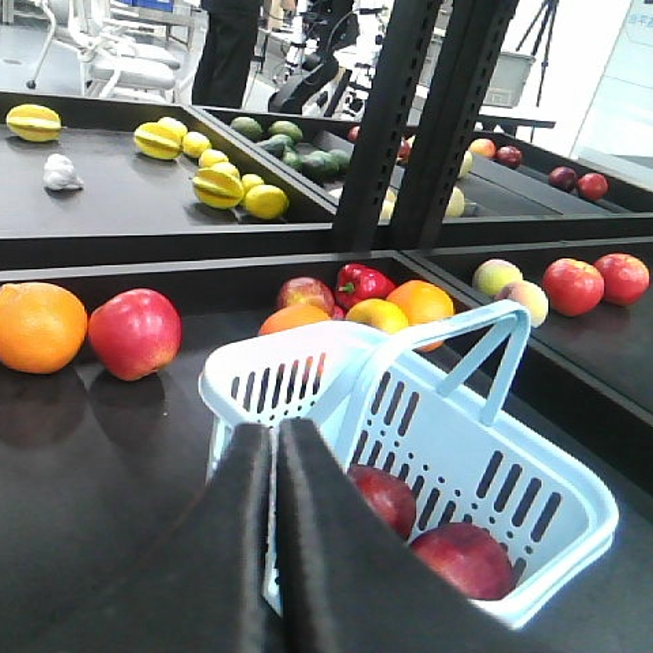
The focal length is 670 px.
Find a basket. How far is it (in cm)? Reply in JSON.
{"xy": [389, 411], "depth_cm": 60.2}
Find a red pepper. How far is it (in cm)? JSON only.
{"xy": [359, 282], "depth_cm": 94.2}
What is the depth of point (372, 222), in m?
1.01
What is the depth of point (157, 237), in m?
0.91
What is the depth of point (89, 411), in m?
0.66
